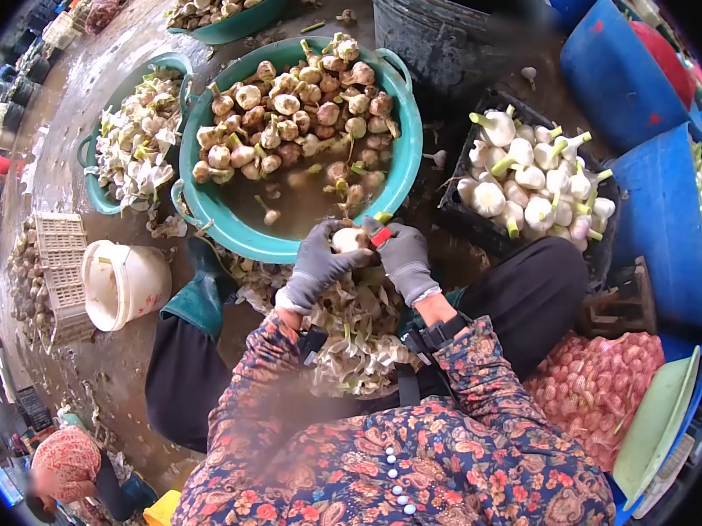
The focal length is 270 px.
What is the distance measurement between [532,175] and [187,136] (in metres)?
0.752

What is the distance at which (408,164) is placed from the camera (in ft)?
1.629

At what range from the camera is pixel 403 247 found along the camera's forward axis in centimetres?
35.8

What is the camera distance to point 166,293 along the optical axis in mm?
685

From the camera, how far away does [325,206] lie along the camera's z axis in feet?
1.844

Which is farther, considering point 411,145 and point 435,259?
point 435,259

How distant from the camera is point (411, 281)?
348mm

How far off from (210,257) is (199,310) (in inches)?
7.95

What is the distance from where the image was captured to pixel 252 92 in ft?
1.649

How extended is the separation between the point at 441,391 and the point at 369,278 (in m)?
0.324

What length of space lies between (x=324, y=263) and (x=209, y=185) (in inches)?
15.36

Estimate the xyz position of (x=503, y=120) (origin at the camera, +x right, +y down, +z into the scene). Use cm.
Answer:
(28.4, -26.5, 39.0)

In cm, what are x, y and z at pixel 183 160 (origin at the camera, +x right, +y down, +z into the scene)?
(-38.7, -24.1, 50.3)

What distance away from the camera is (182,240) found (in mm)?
685

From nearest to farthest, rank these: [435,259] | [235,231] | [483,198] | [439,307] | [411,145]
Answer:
[439,307] → [483,198] → [411,145] → [235,231] → [435,259]

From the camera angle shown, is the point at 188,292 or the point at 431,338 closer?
the point at 431,338

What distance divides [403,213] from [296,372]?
49.5cm

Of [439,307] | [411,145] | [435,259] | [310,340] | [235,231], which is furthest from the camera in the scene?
[435,259]

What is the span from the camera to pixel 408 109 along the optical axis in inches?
18.89

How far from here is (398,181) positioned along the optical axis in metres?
0.513

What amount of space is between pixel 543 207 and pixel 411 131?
0.974ft

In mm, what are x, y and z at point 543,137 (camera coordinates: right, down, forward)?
(406, -264, 412)

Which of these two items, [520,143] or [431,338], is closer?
[431,338]
